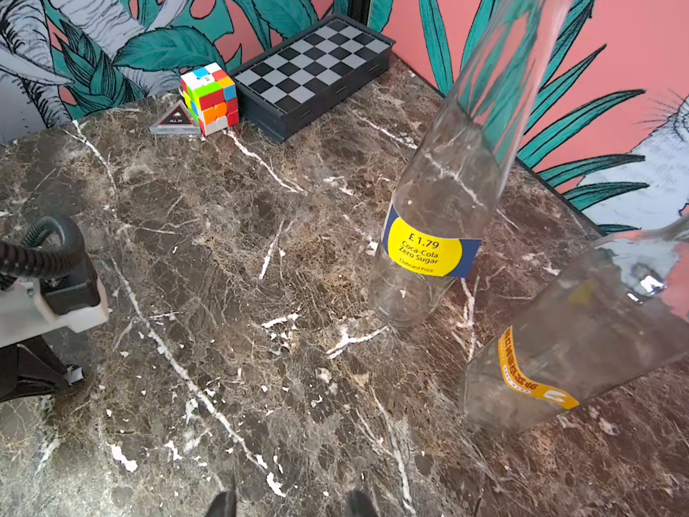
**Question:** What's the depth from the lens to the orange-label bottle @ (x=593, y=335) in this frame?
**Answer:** Approx. 22.0 cm.

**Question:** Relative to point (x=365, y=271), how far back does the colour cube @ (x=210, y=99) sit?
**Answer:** Approx. 6.7 cm.

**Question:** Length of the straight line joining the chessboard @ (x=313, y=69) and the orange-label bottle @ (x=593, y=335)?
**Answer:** Approx. 49.4 cm.

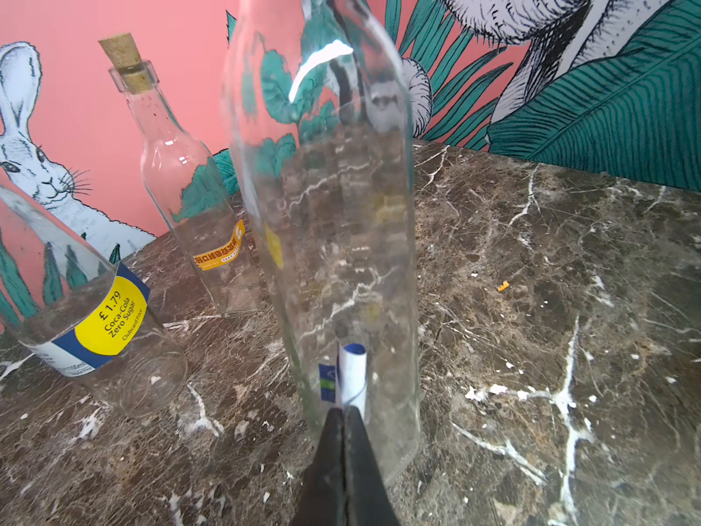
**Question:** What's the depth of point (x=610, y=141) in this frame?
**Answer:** Approx. 53.3 cm.

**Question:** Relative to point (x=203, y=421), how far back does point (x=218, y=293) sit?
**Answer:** Approx. 5.0 cm.

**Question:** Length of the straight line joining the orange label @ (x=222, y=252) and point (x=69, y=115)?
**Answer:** Approx. 33.8 cm.

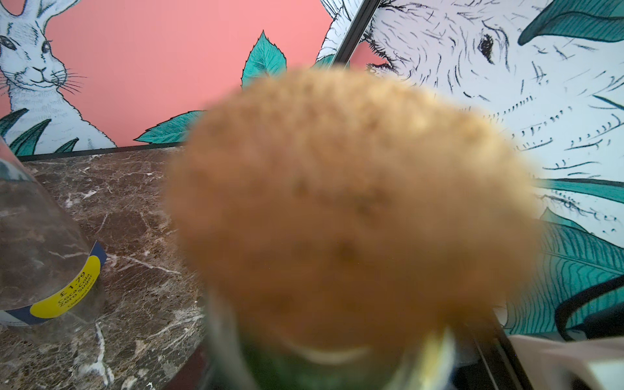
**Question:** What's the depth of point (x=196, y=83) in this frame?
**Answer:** Approx. 49.2 cm.

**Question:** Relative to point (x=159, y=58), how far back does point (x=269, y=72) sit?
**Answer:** Approx. 18.8 cm.

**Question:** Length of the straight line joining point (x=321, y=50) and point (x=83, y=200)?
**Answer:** Approx. 65.3 cm.

